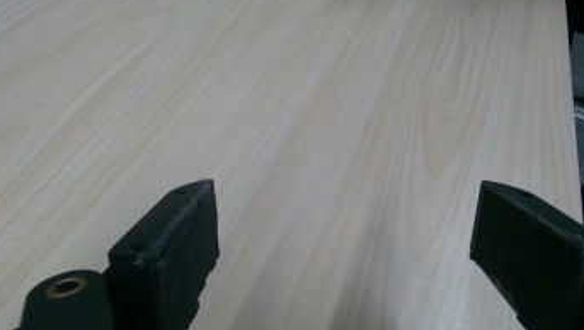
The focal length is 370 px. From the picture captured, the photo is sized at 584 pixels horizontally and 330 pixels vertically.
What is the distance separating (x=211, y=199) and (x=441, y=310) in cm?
9.3

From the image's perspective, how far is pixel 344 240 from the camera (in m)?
0.142

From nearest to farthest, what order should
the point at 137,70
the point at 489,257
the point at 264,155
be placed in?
the point at 489,257, the point at 264,155, the point at 137,70

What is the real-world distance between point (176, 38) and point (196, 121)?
0.201ft

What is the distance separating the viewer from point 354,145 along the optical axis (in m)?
0.171

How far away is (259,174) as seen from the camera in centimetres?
15.6

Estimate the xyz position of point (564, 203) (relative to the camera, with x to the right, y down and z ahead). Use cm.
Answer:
(12.5, 1.8, 16.1)

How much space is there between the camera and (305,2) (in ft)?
0.775

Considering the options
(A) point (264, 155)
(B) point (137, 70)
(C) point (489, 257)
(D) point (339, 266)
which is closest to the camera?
(C) point (489, 257)

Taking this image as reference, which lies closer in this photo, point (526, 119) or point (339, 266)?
point (339, 266)

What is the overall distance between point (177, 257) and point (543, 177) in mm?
172

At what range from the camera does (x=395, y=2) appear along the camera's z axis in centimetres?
24.7

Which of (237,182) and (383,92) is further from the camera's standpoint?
(383,92)

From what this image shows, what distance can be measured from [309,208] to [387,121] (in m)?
0.065

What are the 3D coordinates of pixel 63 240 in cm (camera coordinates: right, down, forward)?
(-8.0, 2.7, 13.3)

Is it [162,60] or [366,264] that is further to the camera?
[162,60]

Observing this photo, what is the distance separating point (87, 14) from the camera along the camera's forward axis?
0.684ft

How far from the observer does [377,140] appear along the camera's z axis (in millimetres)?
174

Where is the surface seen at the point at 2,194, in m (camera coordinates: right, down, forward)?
(-0.107, 0.011, 0.142)

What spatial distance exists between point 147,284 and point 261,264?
0.071 m

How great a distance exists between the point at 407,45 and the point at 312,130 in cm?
9.4

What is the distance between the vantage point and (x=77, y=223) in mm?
137

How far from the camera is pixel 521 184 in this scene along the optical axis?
0.165 metres
